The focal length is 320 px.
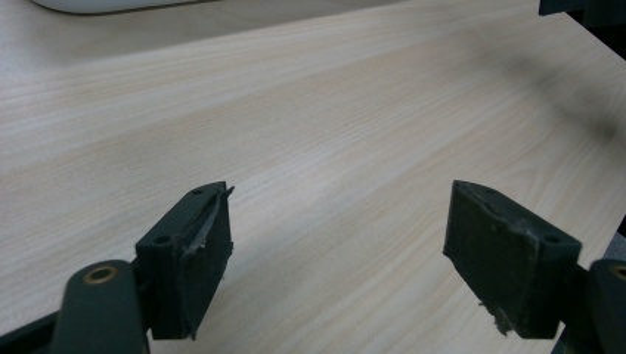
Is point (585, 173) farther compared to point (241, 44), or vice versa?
point (585, 173)

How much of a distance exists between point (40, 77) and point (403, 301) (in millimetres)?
191

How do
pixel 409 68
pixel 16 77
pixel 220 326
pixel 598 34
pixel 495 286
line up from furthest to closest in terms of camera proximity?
pixel 598 34, pixel 409 68, pixel 16 77, pixel 220 326, pixel 495 286

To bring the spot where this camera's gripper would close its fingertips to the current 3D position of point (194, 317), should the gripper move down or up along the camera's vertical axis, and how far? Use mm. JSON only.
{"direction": "down", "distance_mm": 24}

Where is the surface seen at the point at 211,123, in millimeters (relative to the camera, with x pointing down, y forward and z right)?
(-27, 159, -50)

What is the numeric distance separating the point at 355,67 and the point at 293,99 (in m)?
0.061

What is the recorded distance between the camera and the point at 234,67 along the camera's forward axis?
18.2cm

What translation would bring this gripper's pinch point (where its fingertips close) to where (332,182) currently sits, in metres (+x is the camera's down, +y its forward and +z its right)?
(-0.005, 0.051, 0.000)

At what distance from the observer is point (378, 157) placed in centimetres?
18.4

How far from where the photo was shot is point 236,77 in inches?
7.05

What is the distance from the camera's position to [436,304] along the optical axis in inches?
5.84

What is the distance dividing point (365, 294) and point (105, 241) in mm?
106

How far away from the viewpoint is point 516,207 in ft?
0.255

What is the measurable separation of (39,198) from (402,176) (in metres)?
0.166

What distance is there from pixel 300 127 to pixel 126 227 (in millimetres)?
96

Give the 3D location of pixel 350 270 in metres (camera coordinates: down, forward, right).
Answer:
(0.042, 0.143, 0.017)

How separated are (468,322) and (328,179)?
3.73 inches

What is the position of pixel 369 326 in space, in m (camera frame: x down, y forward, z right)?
(0.062, 0.133, 0.024)

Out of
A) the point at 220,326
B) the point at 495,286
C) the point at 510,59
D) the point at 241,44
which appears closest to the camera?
the point at 495,286

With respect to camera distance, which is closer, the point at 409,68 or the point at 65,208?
the point at 65,208

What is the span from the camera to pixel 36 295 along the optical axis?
0.340 feet

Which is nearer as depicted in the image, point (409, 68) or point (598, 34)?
point (409, 68)

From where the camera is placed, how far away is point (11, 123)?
0.128m

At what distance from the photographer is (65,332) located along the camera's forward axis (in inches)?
1.97

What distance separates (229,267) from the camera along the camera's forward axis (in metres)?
0.127

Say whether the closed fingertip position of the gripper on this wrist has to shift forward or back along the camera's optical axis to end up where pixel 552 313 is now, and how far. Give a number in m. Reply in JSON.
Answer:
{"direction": "back", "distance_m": 0.047}

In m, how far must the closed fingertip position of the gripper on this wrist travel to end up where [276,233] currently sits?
0.041
